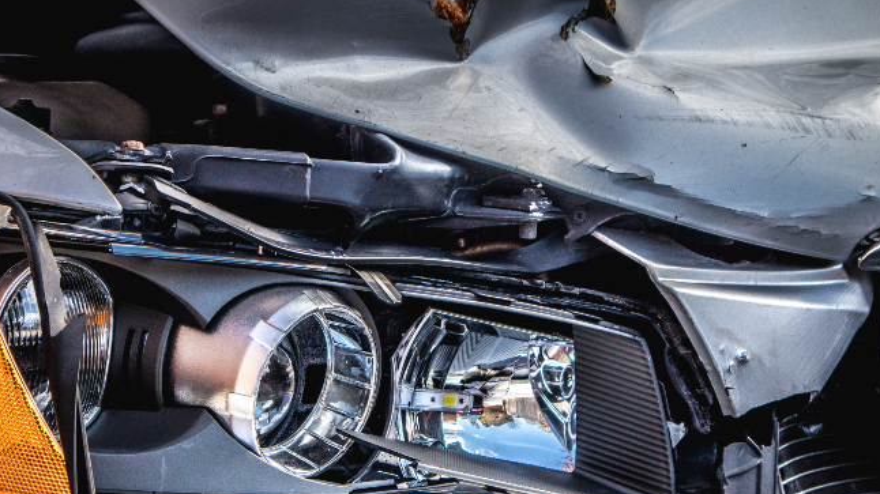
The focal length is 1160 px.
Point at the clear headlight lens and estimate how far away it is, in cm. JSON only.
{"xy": [486, 391], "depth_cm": 89.5}
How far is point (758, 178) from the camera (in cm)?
93.2
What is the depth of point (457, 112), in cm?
84.2
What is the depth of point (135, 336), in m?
0.804
